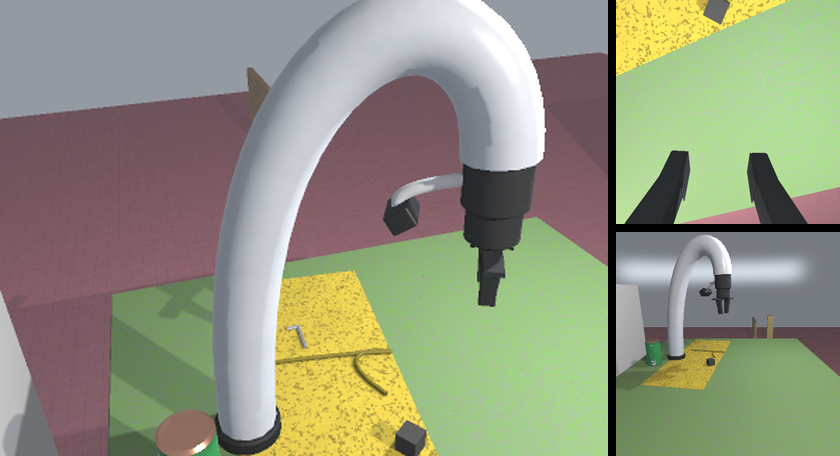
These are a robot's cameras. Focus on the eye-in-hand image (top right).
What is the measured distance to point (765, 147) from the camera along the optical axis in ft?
1.448

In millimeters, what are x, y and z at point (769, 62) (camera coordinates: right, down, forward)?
(73, -89, 327)

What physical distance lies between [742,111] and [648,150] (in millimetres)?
265

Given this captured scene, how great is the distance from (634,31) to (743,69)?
200mm

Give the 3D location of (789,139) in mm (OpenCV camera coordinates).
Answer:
(141, 63, 426)

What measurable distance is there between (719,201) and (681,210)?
0.146 meters

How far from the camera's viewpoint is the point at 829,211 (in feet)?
6.573

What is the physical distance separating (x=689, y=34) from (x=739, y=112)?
182 millimetres

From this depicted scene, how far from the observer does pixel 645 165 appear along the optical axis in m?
0.485

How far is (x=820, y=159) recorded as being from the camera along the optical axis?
461 mm

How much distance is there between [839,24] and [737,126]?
255mm

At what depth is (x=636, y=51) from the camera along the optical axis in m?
0.314

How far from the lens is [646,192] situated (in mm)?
555

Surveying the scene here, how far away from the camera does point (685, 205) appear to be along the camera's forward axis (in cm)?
59.1

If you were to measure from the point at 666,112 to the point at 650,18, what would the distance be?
18.5cm

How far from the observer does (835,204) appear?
1.928 metres

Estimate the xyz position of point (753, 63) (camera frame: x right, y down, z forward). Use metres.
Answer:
(0.047, -0.088, 0.328)

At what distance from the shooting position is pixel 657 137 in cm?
42.9
